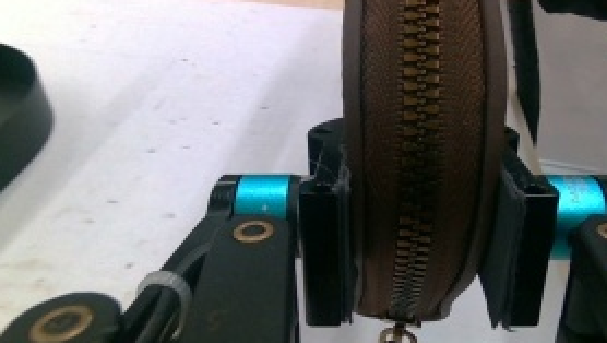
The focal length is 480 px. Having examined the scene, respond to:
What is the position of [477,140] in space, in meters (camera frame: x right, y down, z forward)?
(0.030, -0.005, 0.080)

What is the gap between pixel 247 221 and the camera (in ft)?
0.26

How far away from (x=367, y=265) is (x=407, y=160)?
23 mm

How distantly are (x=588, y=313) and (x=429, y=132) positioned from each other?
0.04 meters

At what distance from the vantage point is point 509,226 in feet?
0.25

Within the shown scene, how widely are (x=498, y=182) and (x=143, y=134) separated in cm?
25.5

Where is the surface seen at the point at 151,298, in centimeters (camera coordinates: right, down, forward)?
(-2.1, 1.8, 7.0)

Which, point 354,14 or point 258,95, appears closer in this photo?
point 354,14

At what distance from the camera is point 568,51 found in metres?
1.74

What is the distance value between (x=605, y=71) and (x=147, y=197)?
1.85m

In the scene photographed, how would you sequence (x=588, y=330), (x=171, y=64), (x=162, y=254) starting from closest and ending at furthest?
(x=588, y=330)
(x=162, y=254)
(x=171, y=64)

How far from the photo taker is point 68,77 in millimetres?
349

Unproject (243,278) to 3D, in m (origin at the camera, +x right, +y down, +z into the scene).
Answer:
(-0.008, 0.014, 0.065)

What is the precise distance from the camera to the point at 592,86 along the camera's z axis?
1.54 metres

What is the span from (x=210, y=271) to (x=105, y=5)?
441 mm

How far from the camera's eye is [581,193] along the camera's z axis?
3.09 inches

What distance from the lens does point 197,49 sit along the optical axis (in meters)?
0.38

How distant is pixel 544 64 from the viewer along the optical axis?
166.0 centimetres

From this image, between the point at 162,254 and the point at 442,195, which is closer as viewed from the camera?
the point at 442,195

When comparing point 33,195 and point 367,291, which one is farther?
point 33,195

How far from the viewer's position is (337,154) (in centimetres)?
9.5

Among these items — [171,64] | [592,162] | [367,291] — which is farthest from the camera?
[592,162]

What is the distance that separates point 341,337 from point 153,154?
0.16m
